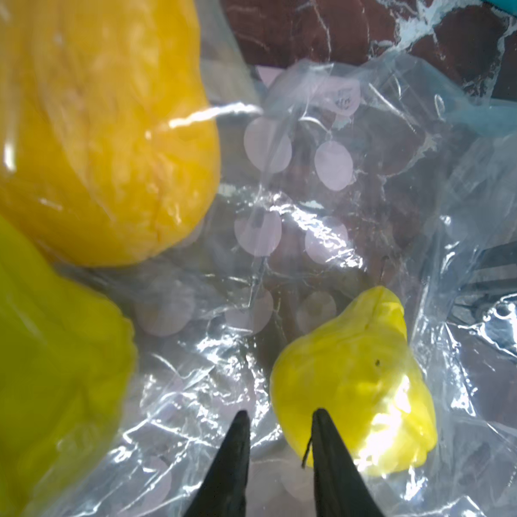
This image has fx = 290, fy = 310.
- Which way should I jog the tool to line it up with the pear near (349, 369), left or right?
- right
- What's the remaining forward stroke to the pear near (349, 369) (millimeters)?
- 27 millimeters
